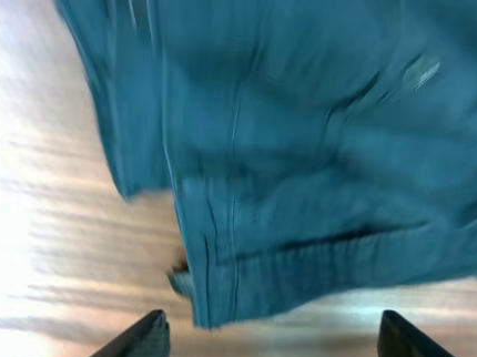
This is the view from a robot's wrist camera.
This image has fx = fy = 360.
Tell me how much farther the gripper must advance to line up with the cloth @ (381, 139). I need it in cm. approximately 19.1cm
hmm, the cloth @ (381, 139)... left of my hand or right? right
